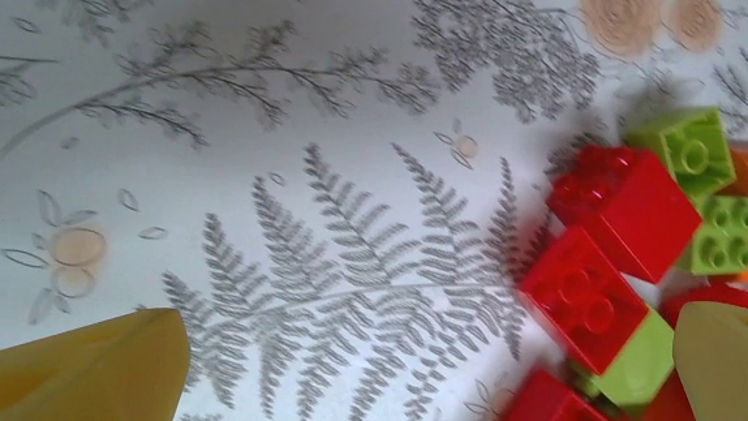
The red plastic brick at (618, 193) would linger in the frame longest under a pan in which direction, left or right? right
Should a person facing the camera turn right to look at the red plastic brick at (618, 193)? no
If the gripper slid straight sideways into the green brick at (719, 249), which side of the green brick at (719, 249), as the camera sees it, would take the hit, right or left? left
